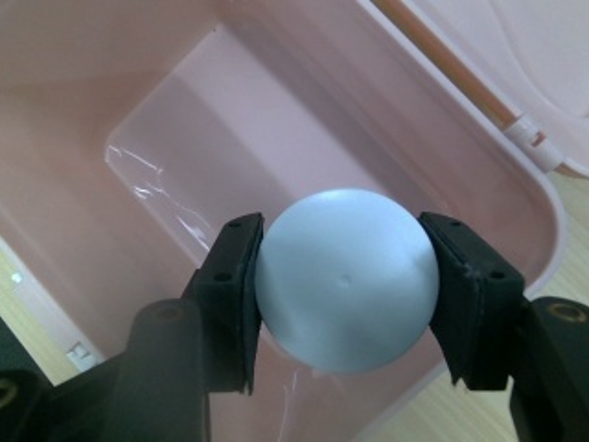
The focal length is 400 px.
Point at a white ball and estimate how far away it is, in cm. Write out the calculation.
Pixel: (346, 266)
Endpoints: (347, 190), (347, 371)
Apparent size = 371 - 190 = 181 px
Real size ~ 3.9 cm
Distance from the camera = focal length * real size / apparent size = 400 * 3.9 / 181 = 8.6 cm
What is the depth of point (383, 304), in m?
0.08
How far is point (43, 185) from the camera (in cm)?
19.9
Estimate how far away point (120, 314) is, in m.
0.17
